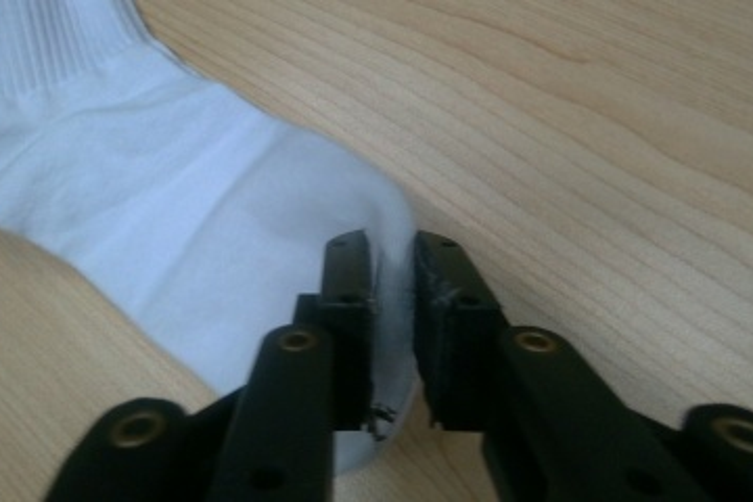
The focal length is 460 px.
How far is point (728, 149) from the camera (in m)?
0.14
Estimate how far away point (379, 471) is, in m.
0.13
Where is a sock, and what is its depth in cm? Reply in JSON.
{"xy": [189, 197], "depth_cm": 16.2}
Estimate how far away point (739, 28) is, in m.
0.15
